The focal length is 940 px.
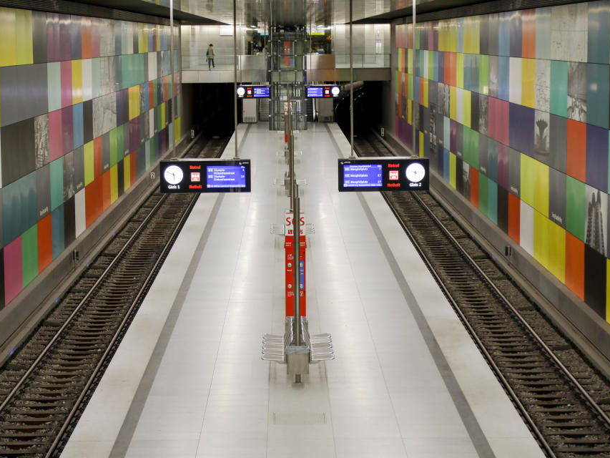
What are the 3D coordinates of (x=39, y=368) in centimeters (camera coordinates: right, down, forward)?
(-410, 216, 1442)

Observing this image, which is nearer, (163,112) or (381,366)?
(381,366)

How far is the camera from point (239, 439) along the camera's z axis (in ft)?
35.5

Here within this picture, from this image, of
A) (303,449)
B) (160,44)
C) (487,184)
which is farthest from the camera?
(160,44)

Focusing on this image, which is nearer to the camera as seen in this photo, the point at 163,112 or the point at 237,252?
the point at 237,252

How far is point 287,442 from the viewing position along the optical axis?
10740mm

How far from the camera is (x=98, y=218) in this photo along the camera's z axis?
23.2 metres

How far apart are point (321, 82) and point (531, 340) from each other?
42728mm

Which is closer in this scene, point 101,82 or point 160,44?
point 101,82

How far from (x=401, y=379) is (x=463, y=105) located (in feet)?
47.4

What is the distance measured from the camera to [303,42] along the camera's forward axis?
154 feet

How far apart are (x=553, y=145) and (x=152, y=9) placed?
12344 millimetres

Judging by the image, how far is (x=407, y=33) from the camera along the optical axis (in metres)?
36.1

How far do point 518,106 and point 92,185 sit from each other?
1007 cm

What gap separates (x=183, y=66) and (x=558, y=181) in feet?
89.5

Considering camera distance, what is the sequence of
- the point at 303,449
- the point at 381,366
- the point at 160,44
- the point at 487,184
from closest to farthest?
the point at 303,449 → the point at 381,366 → the point at 487,184 → the point at 160,44

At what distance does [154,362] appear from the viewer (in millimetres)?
13605

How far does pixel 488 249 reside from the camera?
867 inches

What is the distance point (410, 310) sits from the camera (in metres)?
16.4

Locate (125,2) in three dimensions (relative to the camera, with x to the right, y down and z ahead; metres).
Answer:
(-4.12, -5.19, 21.43)

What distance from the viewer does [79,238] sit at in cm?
2087

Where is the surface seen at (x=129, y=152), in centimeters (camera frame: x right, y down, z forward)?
(-516, -224, 2743)

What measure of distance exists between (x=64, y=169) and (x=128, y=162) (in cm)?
788
